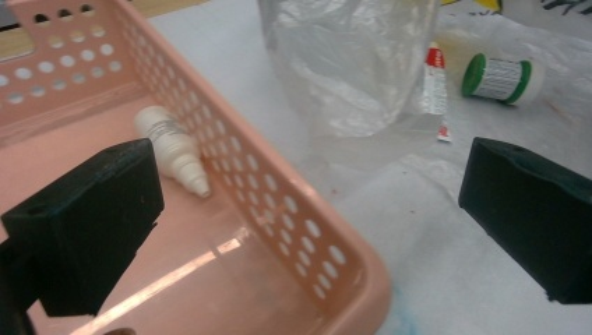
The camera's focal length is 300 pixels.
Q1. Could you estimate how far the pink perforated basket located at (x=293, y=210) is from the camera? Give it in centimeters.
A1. Approximately 13.6 cm.

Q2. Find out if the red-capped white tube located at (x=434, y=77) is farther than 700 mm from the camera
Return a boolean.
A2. False

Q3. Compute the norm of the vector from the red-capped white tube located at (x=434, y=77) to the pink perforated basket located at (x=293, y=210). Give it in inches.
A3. Approximately 9.1 in.

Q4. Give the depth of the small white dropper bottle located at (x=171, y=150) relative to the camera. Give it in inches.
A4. Approximately 7.9 in.

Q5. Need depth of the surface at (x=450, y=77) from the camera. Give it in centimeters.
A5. Approximately 31.3 cm.

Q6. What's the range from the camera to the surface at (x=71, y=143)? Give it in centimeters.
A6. Approximately 23.5 cm.

